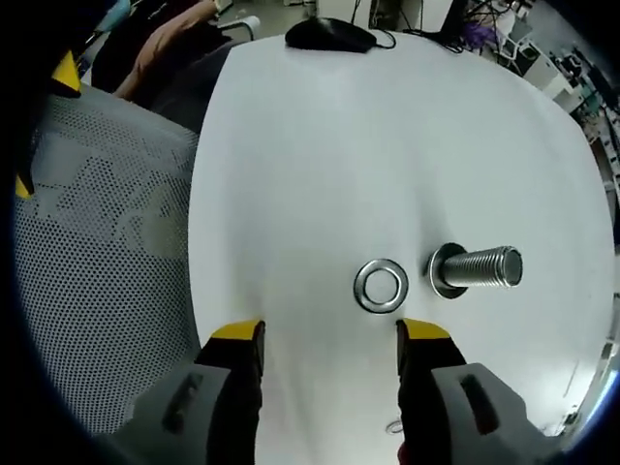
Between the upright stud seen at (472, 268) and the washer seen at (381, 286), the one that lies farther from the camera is the washer.
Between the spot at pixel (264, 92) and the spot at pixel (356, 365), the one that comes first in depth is the spot at pixel (356, 365).
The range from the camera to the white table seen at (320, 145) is 151 millimetres.
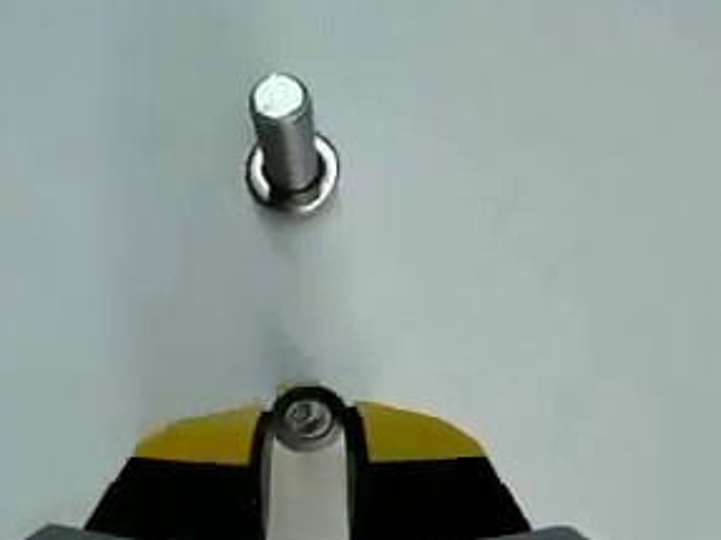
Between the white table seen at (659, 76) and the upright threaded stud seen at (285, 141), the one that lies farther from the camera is the white table.
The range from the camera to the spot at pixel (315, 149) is 183 millimetres.
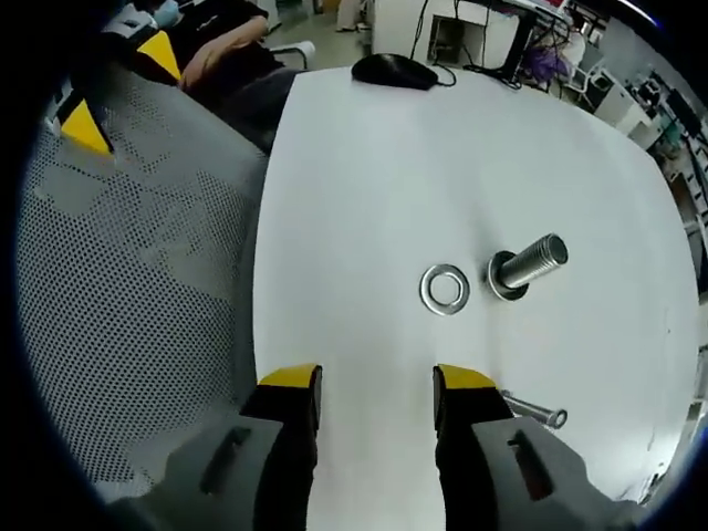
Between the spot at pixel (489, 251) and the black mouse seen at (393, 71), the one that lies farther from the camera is the black mouse seen at (393, 71).
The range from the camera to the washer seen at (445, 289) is 162 millimetres.
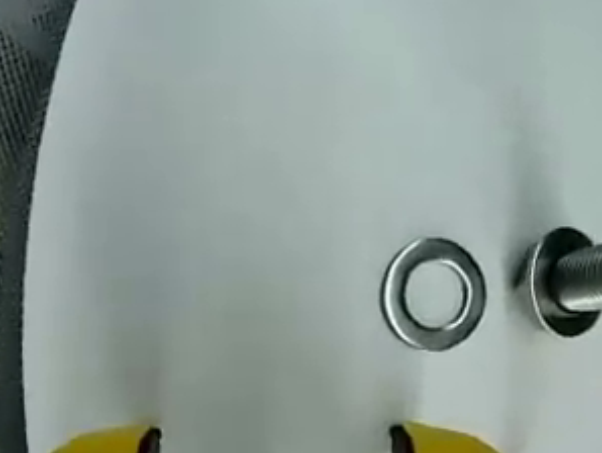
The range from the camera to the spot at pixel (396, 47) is 158 millimetres.
